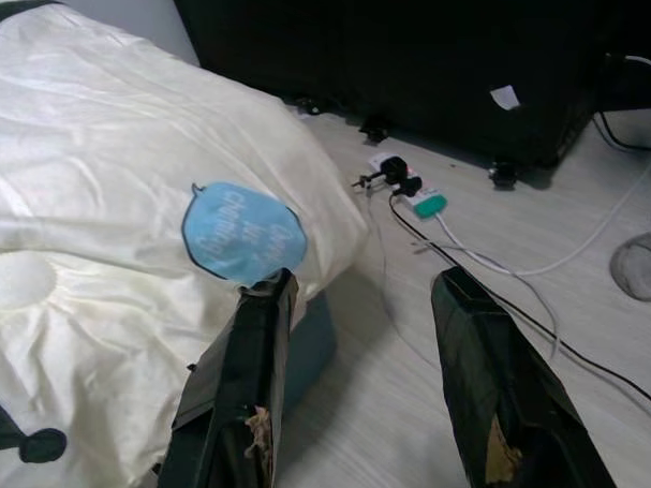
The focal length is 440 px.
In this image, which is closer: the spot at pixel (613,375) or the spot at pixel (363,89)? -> the spot at pixel (613,375)
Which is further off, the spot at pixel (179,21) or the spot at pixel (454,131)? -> the spot at pixel (179,21)
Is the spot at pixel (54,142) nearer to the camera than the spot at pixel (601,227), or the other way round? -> the spot at pixel (54,142)
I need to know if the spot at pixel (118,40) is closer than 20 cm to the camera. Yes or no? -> no
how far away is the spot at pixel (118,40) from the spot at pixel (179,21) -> 76.5 cm
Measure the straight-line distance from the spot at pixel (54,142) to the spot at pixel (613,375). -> 69.5 cm
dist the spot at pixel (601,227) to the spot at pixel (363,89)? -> 51.1 cm
